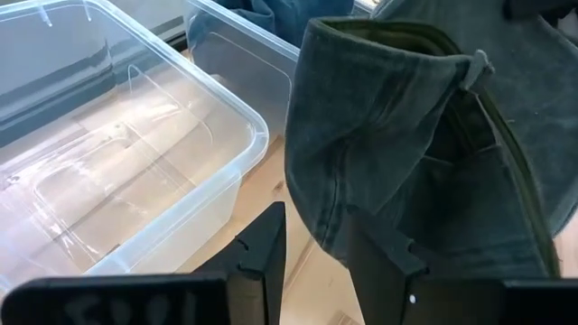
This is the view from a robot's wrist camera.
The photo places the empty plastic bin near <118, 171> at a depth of 340 mm.
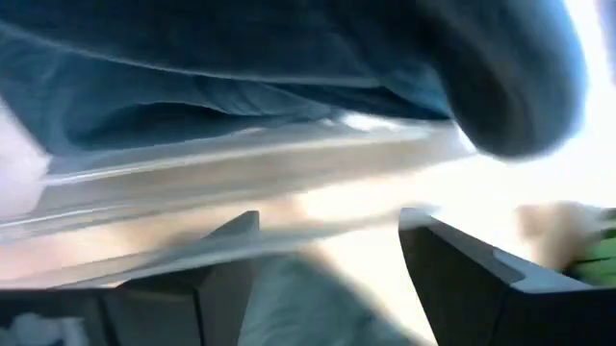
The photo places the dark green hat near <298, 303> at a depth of 196 mm.
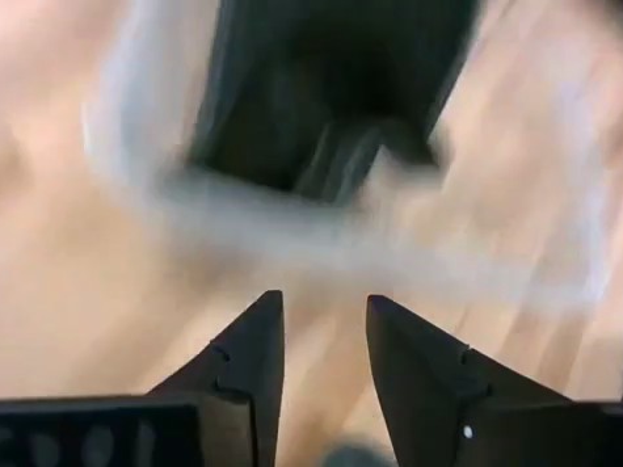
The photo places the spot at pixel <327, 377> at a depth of 320 mm.
